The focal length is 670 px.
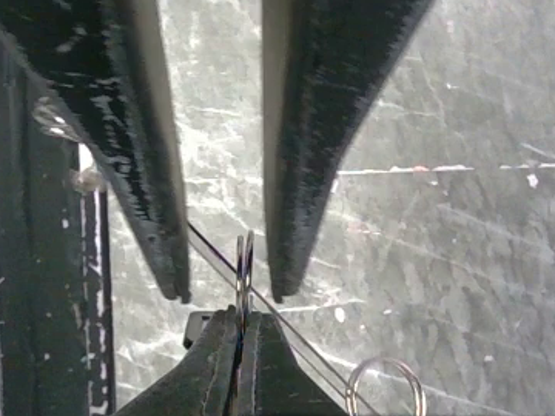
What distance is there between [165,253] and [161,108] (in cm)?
3.1

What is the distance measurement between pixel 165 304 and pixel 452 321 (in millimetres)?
171

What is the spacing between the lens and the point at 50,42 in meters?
0.072

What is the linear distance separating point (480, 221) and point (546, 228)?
0.136ft

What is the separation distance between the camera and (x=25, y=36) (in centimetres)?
7.1

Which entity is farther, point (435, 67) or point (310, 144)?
point (435, 67)

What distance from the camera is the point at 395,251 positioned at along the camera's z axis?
0.399 meters

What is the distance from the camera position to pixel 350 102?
0.086 m

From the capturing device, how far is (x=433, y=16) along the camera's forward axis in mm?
406

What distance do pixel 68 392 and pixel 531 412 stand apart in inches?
10.91

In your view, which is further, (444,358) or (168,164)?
(444,358)

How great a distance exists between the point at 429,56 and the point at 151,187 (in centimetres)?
34.0

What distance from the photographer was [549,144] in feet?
1.338

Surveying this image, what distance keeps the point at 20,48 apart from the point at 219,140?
325 millimetres

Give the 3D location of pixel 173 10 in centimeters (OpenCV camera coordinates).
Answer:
(-6.1, -11.6, 39.8)

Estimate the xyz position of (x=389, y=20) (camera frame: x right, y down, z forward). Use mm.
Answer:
(12, -21, 76)

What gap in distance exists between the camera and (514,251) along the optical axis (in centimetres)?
40.4

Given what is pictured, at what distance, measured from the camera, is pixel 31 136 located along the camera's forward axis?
1.271 ft

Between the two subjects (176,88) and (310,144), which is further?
(176,88)

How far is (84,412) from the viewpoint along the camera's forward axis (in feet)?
1.256

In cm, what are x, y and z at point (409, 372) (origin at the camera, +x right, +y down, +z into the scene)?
(7.9, 9.9, 39.7)
